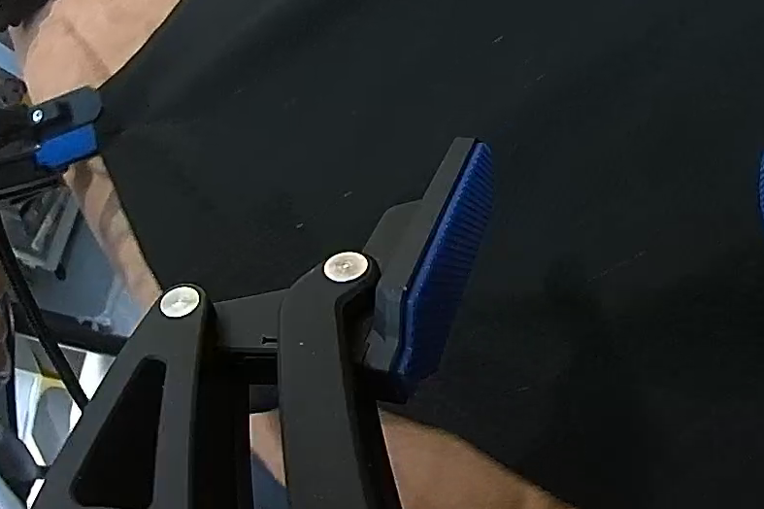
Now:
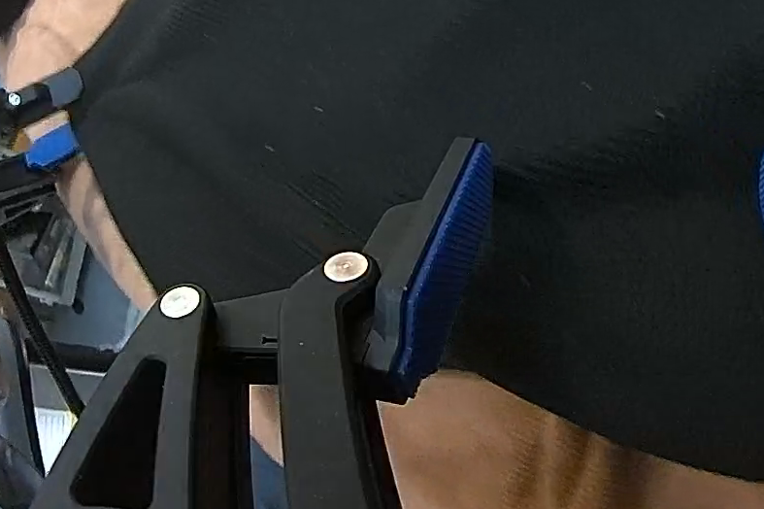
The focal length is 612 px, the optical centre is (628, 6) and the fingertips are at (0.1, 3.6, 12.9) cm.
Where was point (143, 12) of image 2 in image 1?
[171, 48]
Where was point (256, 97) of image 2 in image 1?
[288, 160]
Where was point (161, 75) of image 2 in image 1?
[189, 122]
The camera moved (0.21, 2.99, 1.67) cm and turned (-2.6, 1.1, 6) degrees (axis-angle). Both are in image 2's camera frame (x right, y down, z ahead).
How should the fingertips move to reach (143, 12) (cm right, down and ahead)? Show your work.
Match in image 1: (171, 48)
Lens distortion: too large to triangulate
Estimated depth ≈ 20.7 cm
Right of the camera ≈ -21.5 cm
Down from the camera ≈ 0.3 cm
Offset = (right, down, depth) - fingertips = (-21.5, 0.3, 20.7) - (0.1, 3.6, 12.9) = (-21.6, -3.3, 7.8) cm
If I closed now, would that point be between the fingertips? no
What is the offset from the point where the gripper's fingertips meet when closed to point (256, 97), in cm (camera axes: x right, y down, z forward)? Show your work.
Match in image 1: (288, 160)
Lens distortion: too large to triangulate
Estimated depth ≈ 16.9 cm
Right of the camera ≈ -12.0 cm
Down from the camera ≈ 2.9 cm
Offset = (right, down, depth) - fingertips = (-12.0, 2.9, 16.9) - (0.1, 3.6, 12.9) = (-12.1, -0.7, 4.0) cm
If I closed now, would that point be between the fingertips? no
